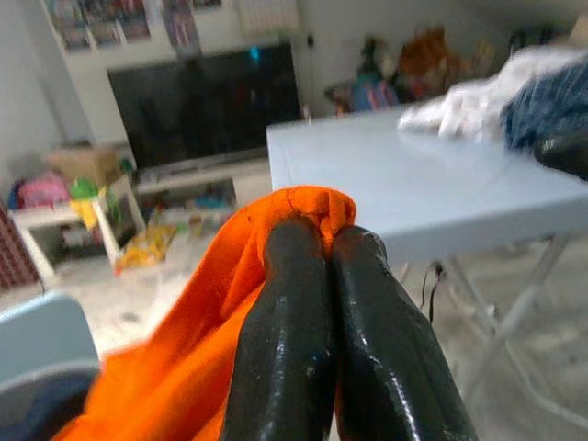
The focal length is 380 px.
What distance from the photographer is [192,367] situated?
0.293ft

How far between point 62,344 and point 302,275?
2.056ft

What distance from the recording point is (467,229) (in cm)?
39.1

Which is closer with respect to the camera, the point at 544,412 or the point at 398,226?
the point at 398,226

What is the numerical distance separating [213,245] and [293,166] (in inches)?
21.73

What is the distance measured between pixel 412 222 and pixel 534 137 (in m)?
0.281

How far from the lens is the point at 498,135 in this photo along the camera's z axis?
649 millimetres

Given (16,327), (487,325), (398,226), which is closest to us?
(398,226)

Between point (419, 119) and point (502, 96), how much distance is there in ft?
0.570

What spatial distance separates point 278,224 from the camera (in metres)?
0.090

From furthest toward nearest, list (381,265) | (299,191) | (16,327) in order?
(16,327), (299,191), (381,265)

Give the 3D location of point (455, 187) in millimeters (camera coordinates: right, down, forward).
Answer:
(199, -41, 467)

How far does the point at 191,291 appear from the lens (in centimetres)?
12.1

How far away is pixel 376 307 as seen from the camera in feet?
0.210

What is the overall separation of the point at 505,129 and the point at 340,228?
0.618 metres

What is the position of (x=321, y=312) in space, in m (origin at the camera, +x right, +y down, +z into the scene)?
(0.004, 0.016, 0.063)

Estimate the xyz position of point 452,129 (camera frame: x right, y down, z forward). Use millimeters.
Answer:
(296, -174, 703)

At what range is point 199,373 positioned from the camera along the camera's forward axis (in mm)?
87

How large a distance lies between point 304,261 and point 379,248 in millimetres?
22

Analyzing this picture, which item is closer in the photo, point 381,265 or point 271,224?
point 381,265

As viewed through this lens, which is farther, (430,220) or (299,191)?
(430,220)

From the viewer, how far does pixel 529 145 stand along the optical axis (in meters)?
0.534

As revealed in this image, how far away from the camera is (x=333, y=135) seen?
2.896 ft
